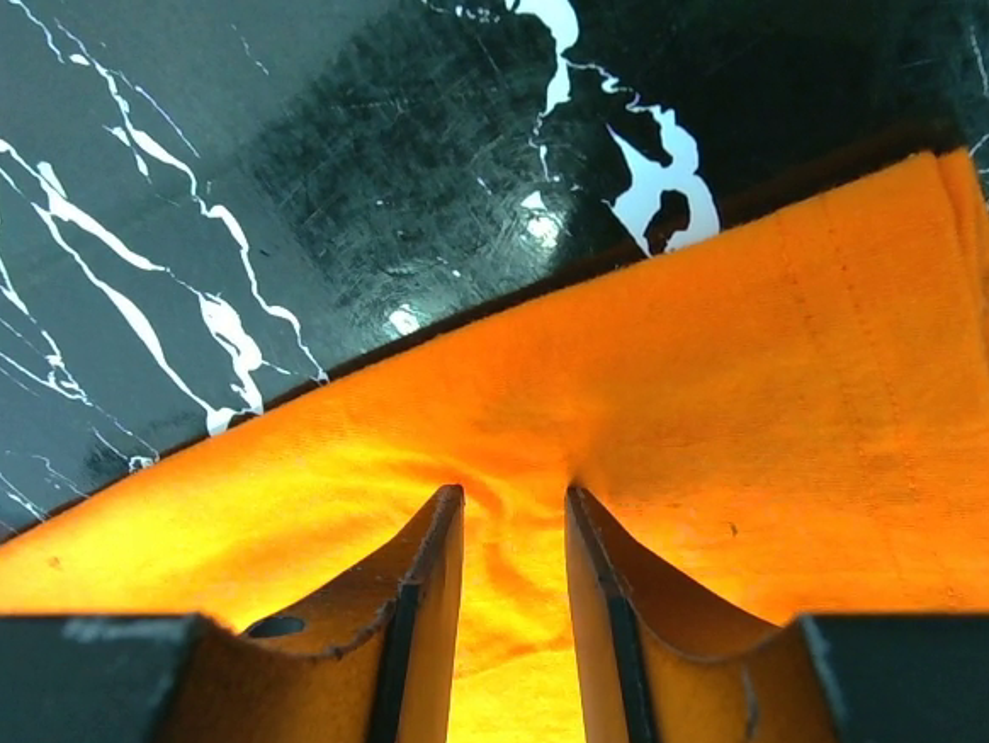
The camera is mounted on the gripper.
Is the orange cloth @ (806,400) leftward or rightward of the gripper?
right

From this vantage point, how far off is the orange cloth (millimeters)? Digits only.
118

